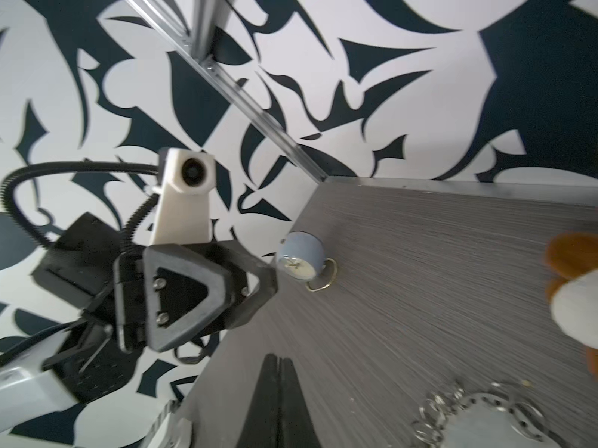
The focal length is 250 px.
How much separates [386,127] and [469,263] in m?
0.222

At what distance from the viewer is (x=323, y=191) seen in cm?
65.5

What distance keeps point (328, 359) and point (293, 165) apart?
49.5cm

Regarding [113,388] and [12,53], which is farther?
[12,53]

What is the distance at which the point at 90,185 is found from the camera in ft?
1.706

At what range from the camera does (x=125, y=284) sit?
6.48 inches

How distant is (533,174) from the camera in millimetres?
318

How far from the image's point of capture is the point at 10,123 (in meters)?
0.449

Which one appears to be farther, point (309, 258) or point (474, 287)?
point (309, 258)

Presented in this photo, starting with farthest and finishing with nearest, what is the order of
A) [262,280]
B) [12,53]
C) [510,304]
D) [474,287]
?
[12,53]
[474,287]
[510,304]
[262,280]

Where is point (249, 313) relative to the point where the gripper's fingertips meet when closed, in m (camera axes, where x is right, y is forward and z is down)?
(-0.029, 0.081, 0.008)

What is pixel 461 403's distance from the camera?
244 mm

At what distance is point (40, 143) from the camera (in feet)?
1.550

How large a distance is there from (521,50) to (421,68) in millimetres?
88

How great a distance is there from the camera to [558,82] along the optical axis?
0.231 metres

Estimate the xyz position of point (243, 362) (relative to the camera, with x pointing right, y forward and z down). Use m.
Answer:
(-0.118, 0.522, 0.274)

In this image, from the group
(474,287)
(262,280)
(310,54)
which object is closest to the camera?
(262,280)

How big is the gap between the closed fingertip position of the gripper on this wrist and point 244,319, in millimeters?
95

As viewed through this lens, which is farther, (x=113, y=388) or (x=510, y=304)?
(x=510, y=304)

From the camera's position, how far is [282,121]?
618mm

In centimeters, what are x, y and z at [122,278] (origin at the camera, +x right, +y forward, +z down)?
(-12.3, 16.7, 3.6)

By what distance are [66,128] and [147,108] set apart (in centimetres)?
16.0

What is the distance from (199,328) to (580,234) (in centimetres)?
31.5

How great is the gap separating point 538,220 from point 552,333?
111 millimetres

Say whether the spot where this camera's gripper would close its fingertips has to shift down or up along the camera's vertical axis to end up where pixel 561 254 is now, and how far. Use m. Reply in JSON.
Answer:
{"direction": "up", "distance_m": 0.027}

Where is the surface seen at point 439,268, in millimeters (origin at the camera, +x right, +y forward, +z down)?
(176, 328, 54)

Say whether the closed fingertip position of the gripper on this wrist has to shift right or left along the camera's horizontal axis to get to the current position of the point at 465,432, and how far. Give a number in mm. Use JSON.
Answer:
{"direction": "right", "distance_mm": 155}
